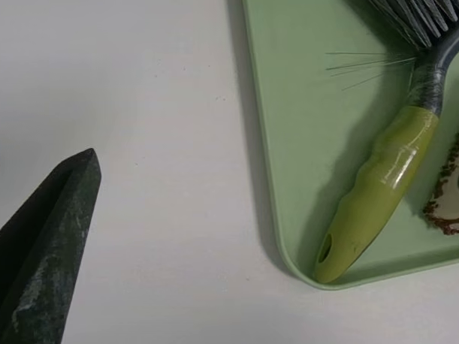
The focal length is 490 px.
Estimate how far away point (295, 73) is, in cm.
29.1
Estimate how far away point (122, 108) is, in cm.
26.5
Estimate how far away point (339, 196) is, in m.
0.30
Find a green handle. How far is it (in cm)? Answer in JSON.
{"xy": [366, 206], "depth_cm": 27.2}
